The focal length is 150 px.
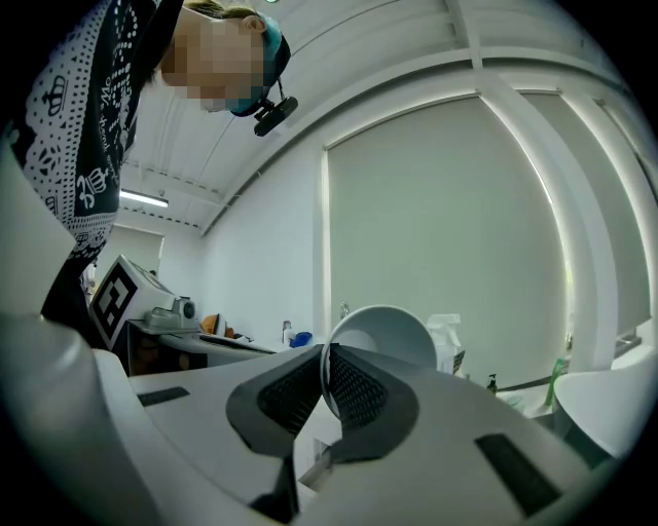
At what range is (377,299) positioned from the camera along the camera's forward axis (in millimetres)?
913

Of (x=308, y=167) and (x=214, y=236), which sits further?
(x=214, y=236)

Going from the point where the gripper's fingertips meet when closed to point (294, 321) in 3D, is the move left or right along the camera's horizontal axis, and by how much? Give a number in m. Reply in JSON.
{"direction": "left", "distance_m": 0.243}

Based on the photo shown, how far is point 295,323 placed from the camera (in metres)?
1.037

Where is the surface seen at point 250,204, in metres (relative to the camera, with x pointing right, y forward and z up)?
(-1.060, 1.840, 0.833)

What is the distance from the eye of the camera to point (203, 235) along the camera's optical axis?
10.965 ft

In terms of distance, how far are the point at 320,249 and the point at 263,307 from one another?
73.8 cm

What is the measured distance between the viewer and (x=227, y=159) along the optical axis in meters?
1.674

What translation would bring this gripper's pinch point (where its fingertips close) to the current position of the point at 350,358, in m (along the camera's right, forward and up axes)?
(0.019, -0.023, -0.001)

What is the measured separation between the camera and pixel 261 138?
1.466 metres

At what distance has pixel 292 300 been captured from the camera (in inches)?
42.83

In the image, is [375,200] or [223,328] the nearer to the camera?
[375,200]

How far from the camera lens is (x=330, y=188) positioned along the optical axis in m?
1.275

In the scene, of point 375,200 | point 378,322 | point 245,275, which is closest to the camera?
point 378,322

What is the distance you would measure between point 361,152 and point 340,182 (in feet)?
1.095

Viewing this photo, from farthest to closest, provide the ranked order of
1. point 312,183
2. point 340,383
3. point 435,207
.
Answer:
point 312,183
point 435,207
point 340,383

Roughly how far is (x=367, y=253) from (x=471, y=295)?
0.656 m

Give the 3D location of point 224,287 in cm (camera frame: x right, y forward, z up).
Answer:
(-148.8, 192.3, -28.4)

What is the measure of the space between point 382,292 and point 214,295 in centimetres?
260.2

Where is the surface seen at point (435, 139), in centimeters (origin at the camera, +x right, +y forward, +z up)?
(76.8, 78.9, 93.1)

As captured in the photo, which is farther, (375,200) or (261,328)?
(261,328)

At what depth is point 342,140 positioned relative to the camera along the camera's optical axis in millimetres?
1279

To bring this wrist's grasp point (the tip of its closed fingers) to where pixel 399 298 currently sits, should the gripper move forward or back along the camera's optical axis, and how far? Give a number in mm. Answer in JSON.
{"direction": "forward", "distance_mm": 735}

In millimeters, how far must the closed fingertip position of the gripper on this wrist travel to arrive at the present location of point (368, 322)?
40

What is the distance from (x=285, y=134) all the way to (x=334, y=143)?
56.6 centimetres

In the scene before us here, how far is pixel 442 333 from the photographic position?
0.238 metres

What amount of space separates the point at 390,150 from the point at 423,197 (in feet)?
1.710
